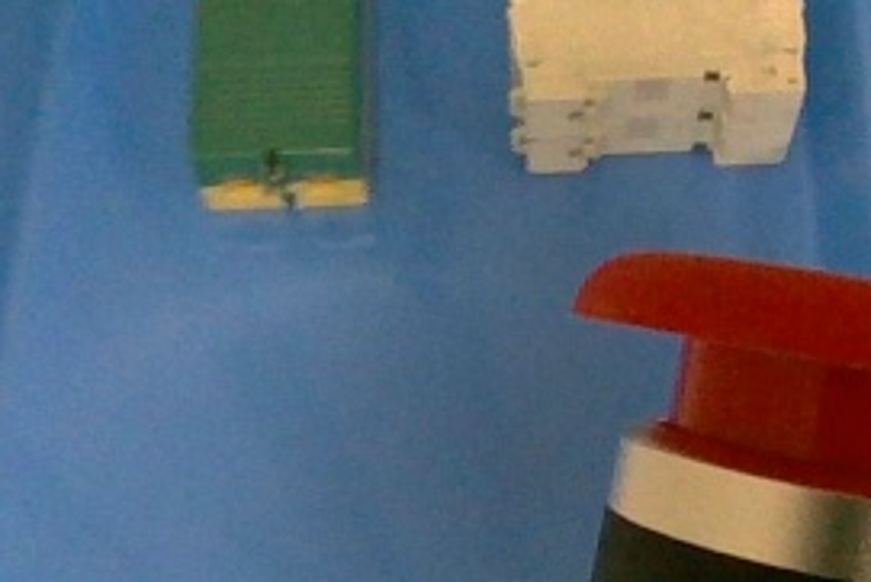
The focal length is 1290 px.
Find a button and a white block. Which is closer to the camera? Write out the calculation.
Button: at (824, 577), depth ≈ 7.5 cm
White block: at (657, 69), depth ≈ 32.7 cm
Compare the depths: 7.5 < 32.7
Closer to the camera: button
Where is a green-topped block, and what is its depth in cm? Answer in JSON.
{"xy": [278, 30], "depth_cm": 33.4}
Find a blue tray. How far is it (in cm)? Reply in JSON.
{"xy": [36, 422], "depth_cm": 32.3}
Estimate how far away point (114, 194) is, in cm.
34.8
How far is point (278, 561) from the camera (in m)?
0.312
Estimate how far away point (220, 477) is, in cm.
32.0
